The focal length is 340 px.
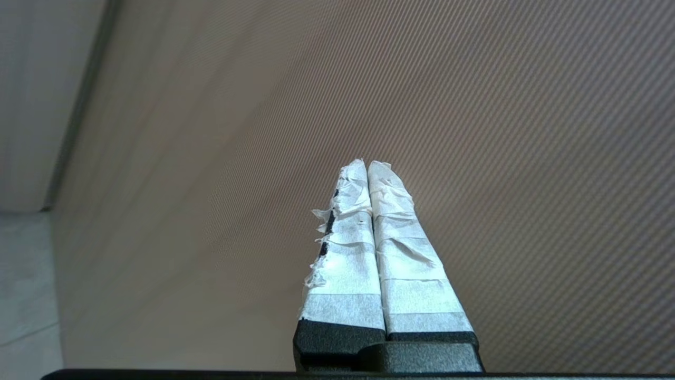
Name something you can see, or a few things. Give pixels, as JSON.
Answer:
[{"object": "big flat beige door panel", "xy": [474, 105]}]

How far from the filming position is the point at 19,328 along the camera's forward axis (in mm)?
592

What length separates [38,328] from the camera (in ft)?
2.00

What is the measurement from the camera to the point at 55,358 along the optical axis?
0.60m

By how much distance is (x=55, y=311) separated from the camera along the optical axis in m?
0.63

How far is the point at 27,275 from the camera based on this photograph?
62.9 centimetres

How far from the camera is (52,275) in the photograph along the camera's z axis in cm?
65.2

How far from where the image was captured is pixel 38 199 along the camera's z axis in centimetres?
60.8
